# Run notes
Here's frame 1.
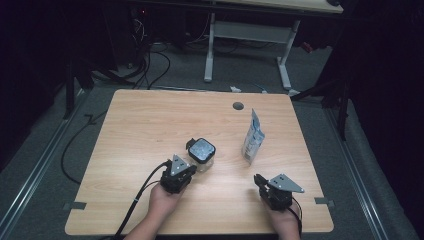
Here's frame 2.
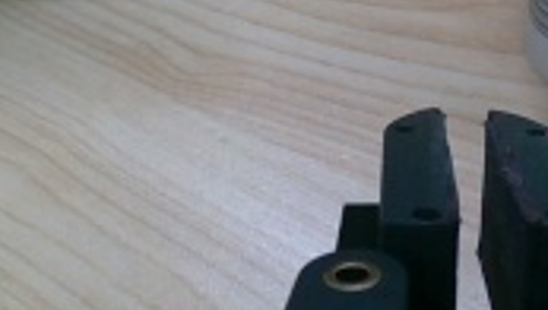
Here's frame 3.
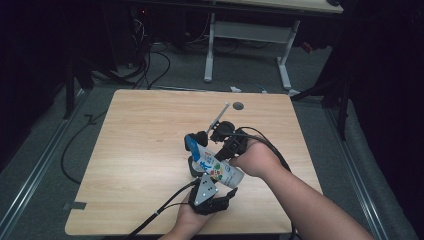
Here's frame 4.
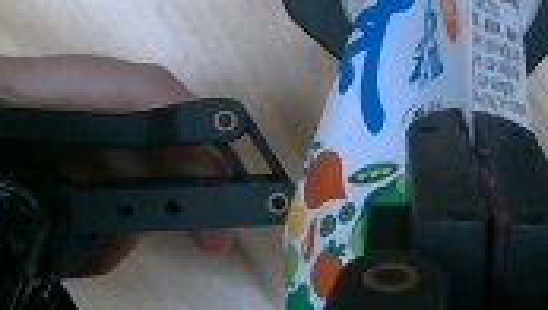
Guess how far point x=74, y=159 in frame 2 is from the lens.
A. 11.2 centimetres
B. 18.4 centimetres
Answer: B. 18.4 centimetres
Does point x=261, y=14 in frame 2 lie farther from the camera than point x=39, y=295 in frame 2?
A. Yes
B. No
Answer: A. Yes
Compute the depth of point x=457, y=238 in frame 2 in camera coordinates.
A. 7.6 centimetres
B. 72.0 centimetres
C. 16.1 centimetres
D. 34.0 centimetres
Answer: A. 7.6 centimetres
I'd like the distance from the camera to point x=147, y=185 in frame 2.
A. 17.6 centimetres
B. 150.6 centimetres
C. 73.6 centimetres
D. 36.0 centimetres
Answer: A. 17.6 centimetres
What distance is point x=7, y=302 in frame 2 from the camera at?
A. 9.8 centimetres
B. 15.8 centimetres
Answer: B. 15.8 centimetres
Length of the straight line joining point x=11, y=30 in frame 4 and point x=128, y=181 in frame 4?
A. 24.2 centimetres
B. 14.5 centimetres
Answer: B. 14.5 centimetres
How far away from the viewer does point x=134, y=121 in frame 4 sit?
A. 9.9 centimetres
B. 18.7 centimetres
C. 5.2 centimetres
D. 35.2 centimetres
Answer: B. 18.7 centimetres
